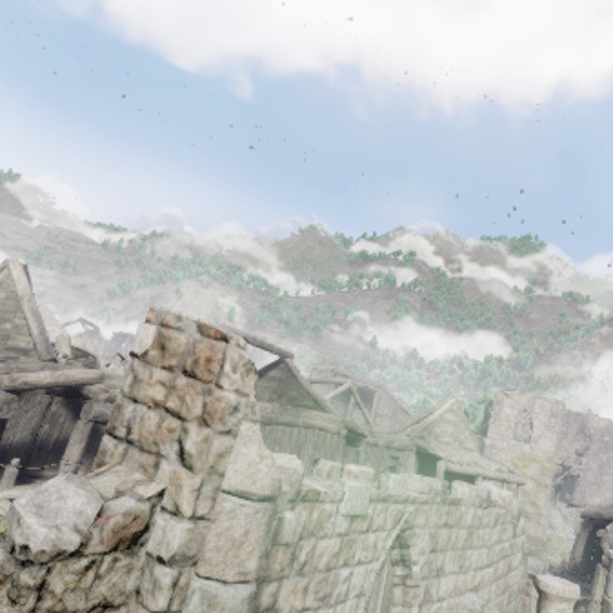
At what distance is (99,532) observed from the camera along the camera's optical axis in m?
4.79

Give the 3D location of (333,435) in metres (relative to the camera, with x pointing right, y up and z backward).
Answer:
(1.52, -6.15, -27.94)

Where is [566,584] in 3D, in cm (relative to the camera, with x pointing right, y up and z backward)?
(353, -377, -753)

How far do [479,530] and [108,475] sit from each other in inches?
357

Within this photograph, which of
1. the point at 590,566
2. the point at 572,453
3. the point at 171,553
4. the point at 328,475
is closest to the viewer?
the point at 171,553

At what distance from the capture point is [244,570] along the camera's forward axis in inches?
206

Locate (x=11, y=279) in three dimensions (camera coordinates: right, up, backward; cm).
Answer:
(-954, 90, -2145)

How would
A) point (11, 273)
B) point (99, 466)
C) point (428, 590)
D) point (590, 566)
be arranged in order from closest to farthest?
point (99, 466) < point (428, 590) < point (11, 273) < point (590, 566)

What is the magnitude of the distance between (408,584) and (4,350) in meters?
15.8

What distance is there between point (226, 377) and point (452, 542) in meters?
7.58

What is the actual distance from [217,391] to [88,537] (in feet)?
4.49

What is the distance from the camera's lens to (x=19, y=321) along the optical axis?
66.8ft

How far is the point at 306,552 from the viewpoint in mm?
7007

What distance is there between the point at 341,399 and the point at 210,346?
2198 inches

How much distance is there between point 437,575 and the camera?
33.9 ft

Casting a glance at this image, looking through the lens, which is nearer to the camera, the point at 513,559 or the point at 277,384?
the point at 513,559

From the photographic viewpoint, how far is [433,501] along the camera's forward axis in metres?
9.94

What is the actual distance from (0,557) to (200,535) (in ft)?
4.53

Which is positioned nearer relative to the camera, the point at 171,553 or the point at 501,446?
the point at 171,553

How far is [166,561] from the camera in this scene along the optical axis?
4.99 m

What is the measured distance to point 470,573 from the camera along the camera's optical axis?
38.6 feet

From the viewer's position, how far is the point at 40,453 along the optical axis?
1811 cm
